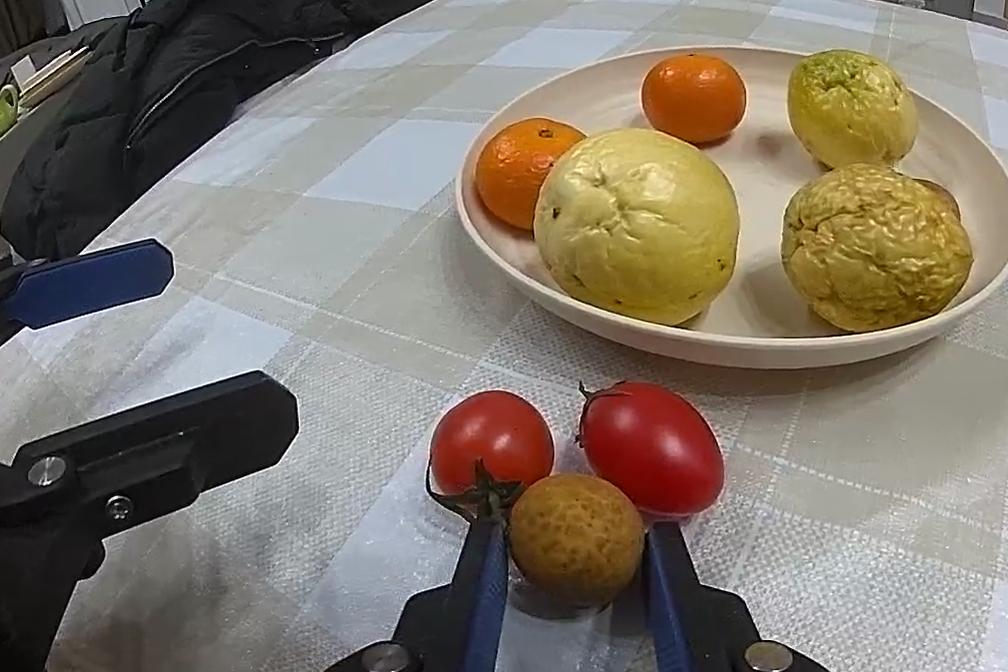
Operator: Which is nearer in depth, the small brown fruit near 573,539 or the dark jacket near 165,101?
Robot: small brown fruit
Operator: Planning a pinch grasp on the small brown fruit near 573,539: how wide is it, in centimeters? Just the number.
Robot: 2.6
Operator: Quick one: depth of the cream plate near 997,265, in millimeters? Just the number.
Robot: 154
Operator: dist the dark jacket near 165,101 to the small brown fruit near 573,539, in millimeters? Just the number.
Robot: 736
